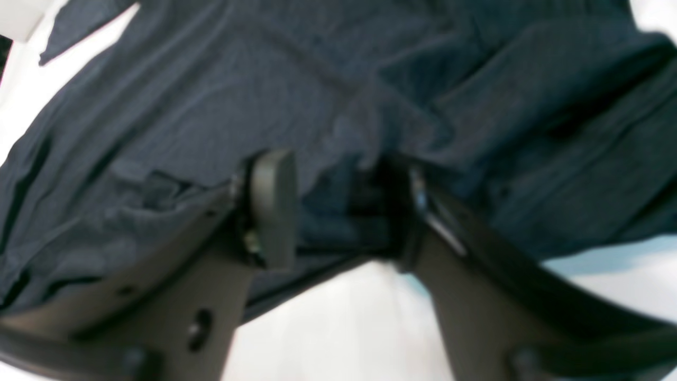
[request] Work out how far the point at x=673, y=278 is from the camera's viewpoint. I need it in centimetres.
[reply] About 9.5 centimetres.
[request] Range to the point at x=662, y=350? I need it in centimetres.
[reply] About 4.0 centimetres.
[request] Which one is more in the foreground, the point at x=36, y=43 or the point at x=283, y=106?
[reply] The point at x=283, y=106.
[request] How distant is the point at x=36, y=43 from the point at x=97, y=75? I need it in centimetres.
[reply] About 28.0 centimetres.
